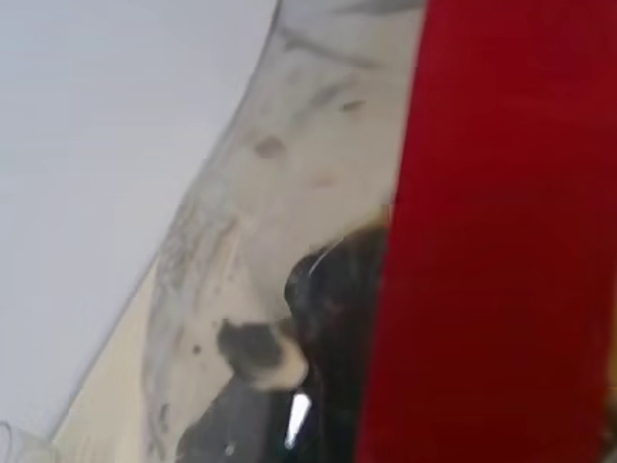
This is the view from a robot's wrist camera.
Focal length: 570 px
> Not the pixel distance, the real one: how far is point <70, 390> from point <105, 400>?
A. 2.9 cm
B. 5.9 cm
B.
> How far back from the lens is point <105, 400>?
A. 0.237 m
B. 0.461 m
B.
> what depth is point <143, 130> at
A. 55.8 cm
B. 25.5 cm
A.
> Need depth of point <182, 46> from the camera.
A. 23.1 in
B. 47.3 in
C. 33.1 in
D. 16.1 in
A.
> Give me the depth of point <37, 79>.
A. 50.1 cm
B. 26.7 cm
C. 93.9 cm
A.
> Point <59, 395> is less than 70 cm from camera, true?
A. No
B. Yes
B.
